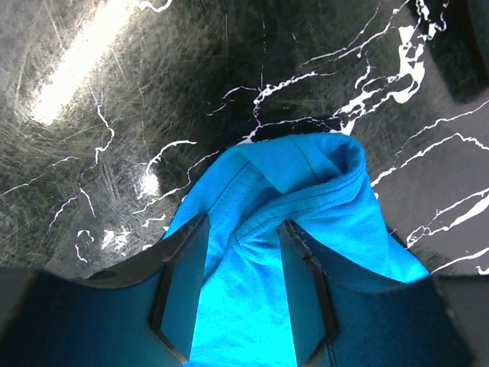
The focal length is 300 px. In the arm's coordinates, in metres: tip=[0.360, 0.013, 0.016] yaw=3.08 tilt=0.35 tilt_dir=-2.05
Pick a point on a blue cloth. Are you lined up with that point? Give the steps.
Blue cloth: pixel (309, 180)
Spot straight below the gripper: (241, 224)
Offset right in the picture ≈ 0.028 m
Offset up in the picture ≈ 0.030 m
Picture right, in the arm's axes = (cos(yaw), sin(yaw)) = (cos(3.08), sin(3.08)) = (-0.998, 0.062)
Picture up, in the arm's axes = (-sin(yaw), cos(yaw)) = (-0.062, -0.998)
Move = offset right * picture right + offset up * picture up = 0.028 * (-0.998, 0.062) + 0.030 * (-0.062, -0.998) = (-0.030, -0.028) m
Goal = tip + move = (0.360, 0.013) + (-0.030, -0.028) = (0.330, -0.015) m
Distance to move = sqrt((-0.030)^2 + (-0.028)^2) = 0.041 m
Lined up (within 0.02 m)? 0.041 >= 0.02, so no
